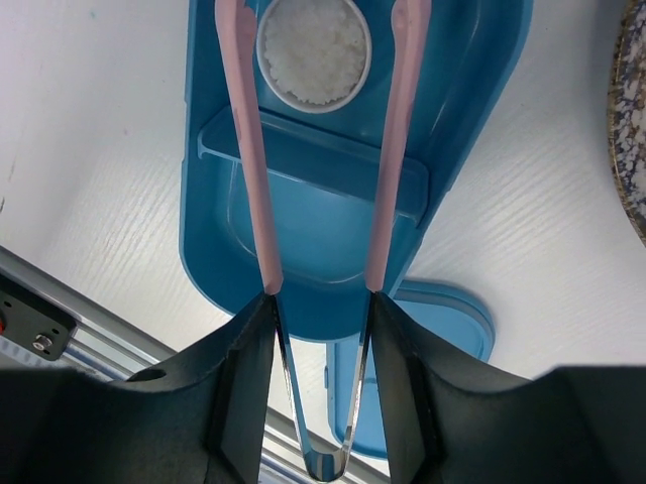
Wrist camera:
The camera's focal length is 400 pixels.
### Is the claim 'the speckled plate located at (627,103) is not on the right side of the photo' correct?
No.

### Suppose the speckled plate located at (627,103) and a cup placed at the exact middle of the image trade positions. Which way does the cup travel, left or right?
Right.

